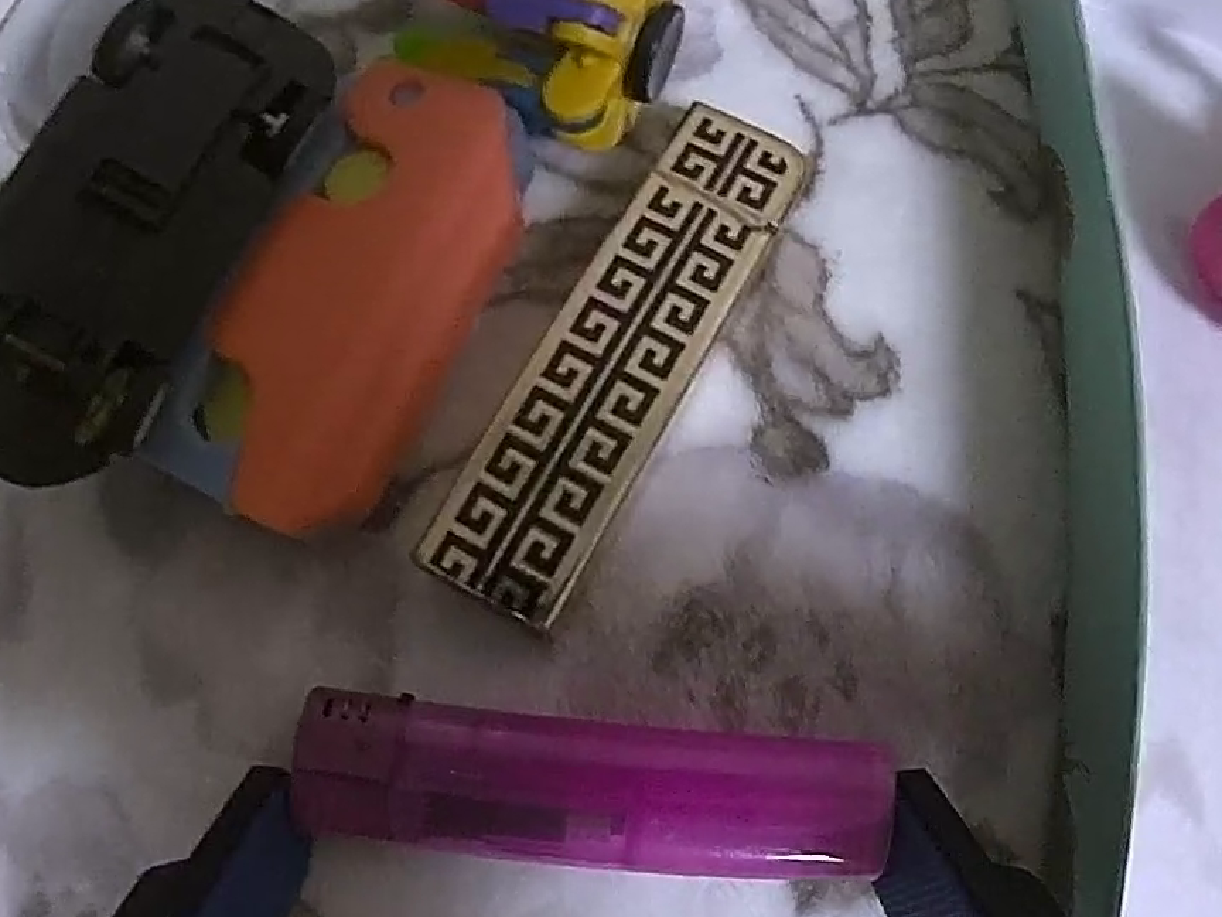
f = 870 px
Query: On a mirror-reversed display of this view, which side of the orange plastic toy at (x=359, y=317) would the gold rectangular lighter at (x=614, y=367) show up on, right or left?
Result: left
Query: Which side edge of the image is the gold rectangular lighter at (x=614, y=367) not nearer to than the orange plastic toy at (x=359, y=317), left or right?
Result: left
